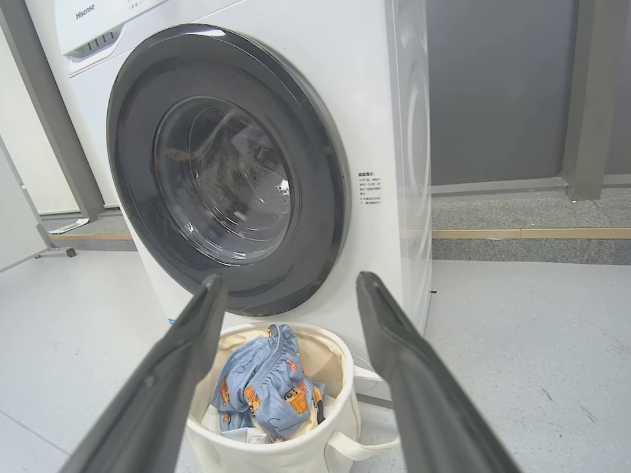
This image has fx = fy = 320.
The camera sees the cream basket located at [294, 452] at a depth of 39 centimetres.
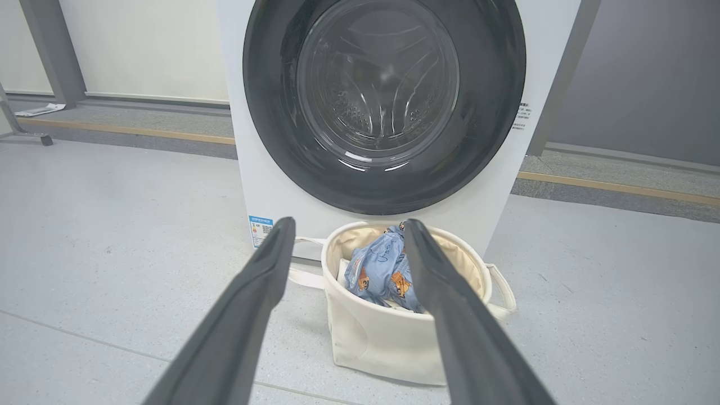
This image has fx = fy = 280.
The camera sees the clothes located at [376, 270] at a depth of 52 centimetres.
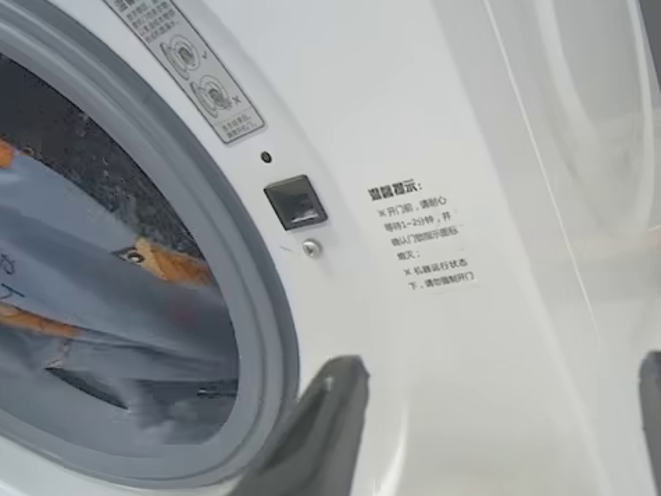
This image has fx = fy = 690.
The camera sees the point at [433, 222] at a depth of 27 centimetres.
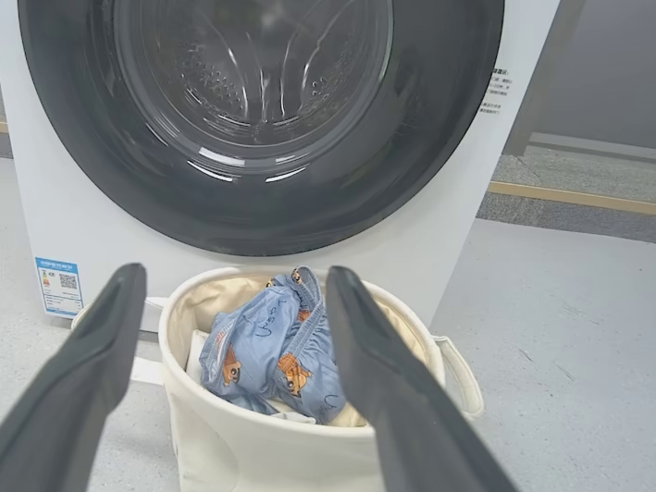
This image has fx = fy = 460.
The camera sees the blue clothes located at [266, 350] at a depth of 50 centimetres.
